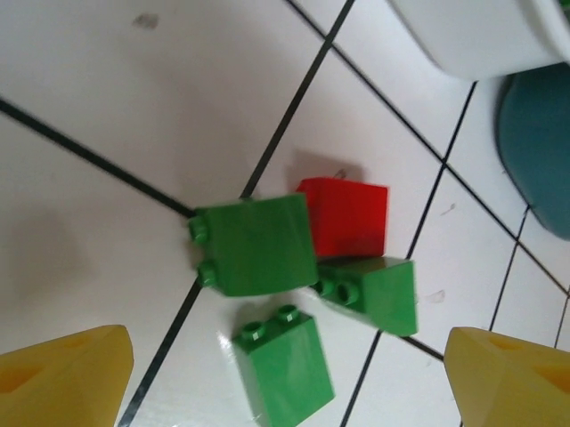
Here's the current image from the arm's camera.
Of point [99, 22] and the red brick seen at [346, 216], the lower depth value goes to point [99, 22].
The camera is separated from point [496, 274] by 23.7 centimeters.
Measured from the camera, point [55, 254] is 10.8 centimeters away.
From the lens, point [254, 98] is about 14.1 centimeters away.
Point [200, 75] is at a depth of 13.0 centimeters.
As for point [493, 367] and point [401, 327], the farther away is point [401, 327].
